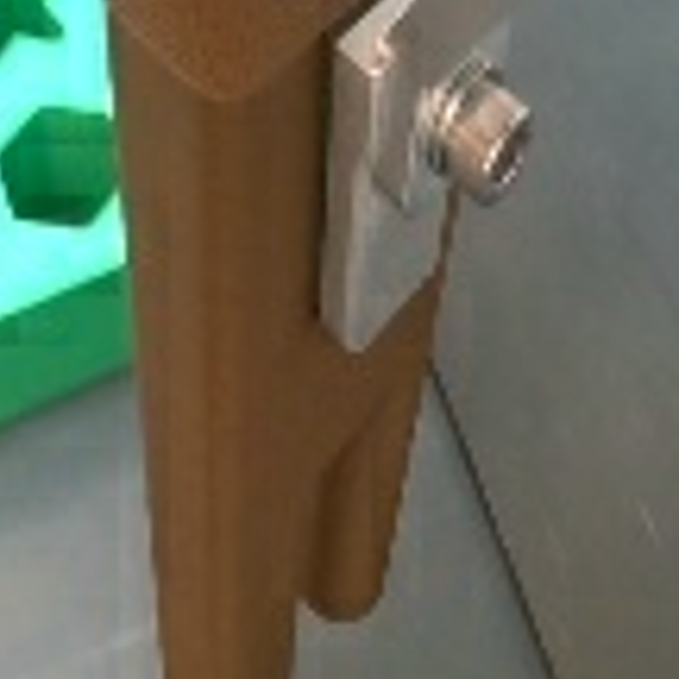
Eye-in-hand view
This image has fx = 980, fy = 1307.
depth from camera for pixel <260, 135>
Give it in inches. 4.8
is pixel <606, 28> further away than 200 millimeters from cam yes
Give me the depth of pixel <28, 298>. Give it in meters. 0.345
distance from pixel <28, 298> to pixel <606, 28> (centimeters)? 22.9
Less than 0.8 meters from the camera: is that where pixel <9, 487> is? yes
